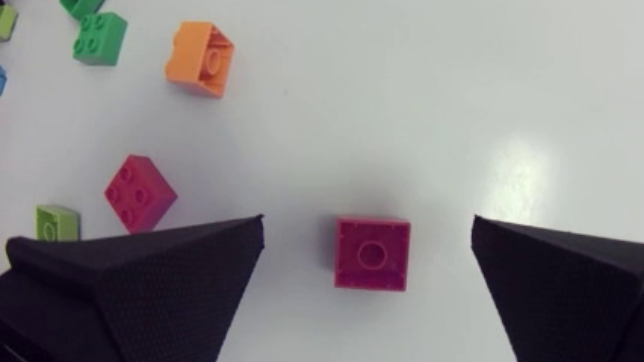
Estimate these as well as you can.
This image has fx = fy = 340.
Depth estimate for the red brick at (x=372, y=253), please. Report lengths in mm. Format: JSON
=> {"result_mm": 148}
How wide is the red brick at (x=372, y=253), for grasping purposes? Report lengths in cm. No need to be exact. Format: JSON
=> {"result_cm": 3}
